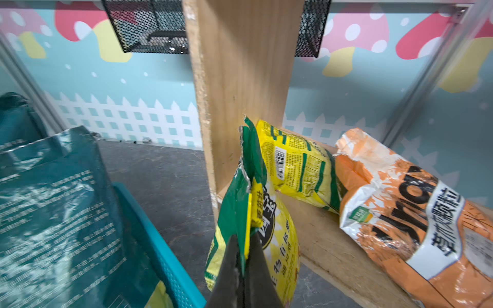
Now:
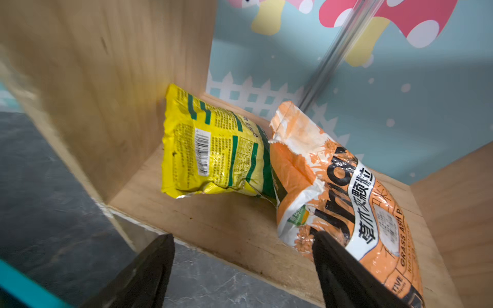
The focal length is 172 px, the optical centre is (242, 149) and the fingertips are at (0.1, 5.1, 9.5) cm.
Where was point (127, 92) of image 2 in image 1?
[238, 123]
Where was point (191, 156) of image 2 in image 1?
[272, 164]
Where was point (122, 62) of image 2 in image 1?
[239, 107]
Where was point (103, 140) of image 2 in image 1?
[223, 150]
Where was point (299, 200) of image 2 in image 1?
[358, 196]
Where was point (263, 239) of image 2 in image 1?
[330, 245]
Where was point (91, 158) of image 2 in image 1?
[217, 159]
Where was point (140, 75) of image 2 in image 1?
[245, 114]
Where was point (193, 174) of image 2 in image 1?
[273, 176]
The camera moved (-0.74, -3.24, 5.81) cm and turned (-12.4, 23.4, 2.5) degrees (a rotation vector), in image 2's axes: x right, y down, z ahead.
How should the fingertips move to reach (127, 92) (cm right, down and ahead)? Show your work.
Match in image 1: (238, 123)
Lens distortion: small
Without the rotation = (238, 123) rotated by (12.4, -23.4, -2.5) degrees = (157, 79)
Disparity in x = 157 - 127 = 30 px
Pixels from centre = 157 - 242 = -85 px
Depth = (focal length · move right - pixels from centre · move ahead) / disparity = (172 · (-0.74) - (-85) · 5.81) / 30 = (-127.28 - (-493.85)) / 30 = 366.57 / 30 = 12.2 cm
Right of the camera ≈ -8.2 cm
Down from the camera ≈ -3.8 cm
From the fingertips = (right, down, depth) - fingertips = (-8.2, -3.8, 12.2) - (0.1, 5.1, 9.5) = (-8.3, -8.9, 2.7) cm
Between the fingers? no
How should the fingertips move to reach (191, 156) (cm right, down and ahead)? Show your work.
Match in image 1: (272, 164)
Lens distortion: small
Without the rotation = (272, 164) rotated by (12.4, -23.4, -2.5) degrees = (200, 126)
Disparity in y = 126 - 156 = -30 px
Pixels from centre = 126 - 149 = -23 px
Depth = (focal length · move down - pixels from centre · move ahead) / disparity = (172 · (-3.24) - (-23) · 5.81) / (-30) = (-557.28 - (-133.63)) / (-30) = -423.65 / (-30) = 14.1 cm
Right of the camera = (x - centre x) · depth / focal length = (191 - 242) · 14.1 / 172 = -4.2 cm
Down from the camera = (y - centre y) · depth / focal length = (156 - 149) · 14.1 / 172 = 0.6 cm
From the fingertips = (right, down, depth) - fingertips = (-4.2, 0.6, 14.1) - (0.1, 5.1, 9.5) = (-4.3, -4.5, 4.6) cm
Between the fingers? no
